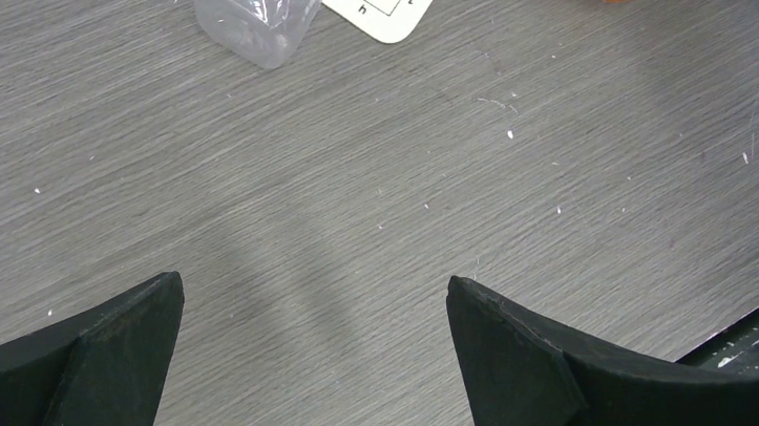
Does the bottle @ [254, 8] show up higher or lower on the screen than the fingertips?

Higher

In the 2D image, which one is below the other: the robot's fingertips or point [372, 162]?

The robot's fingertips

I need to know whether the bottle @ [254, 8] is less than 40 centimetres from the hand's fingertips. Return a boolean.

True

